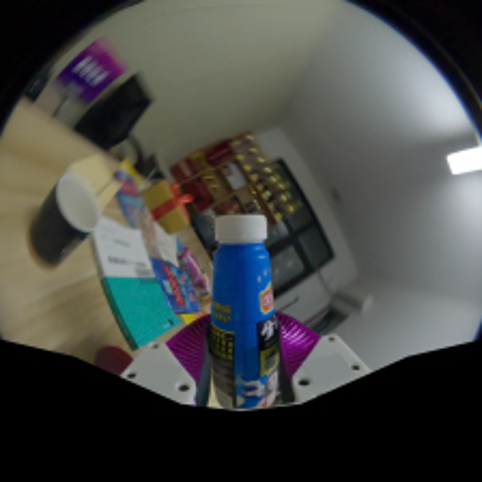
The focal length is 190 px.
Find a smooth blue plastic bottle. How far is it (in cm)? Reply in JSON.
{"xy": [242, 302], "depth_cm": 10.2}
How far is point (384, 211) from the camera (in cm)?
210.7
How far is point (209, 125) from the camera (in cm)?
232.6
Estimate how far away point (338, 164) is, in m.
2.516
